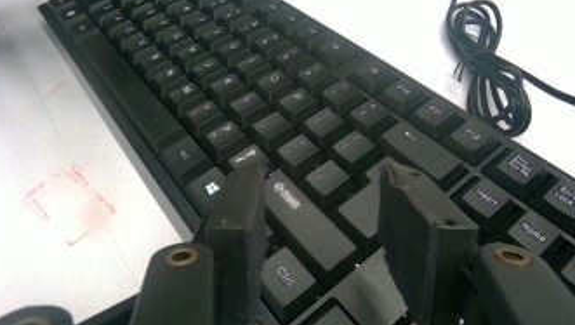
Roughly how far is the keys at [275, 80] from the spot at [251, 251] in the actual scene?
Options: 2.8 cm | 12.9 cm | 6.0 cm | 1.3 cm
12.9 cm

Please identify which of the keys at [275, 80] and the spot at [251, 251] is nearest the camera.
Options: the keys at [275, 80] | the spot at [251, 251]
the spot at [251, 251]

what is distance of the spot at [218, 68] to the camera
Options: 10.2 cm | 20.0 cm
20.0 cm

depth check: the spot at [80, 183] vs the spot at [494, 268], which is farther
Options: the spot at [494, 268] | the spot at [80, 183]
the spot at [80, 183]

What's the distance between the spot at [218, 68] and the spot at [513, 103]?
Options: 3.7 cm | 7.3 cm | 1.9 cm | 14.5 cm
14.5 cm

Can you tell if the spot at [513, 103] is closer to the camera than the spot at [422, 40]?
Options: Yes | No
Yes

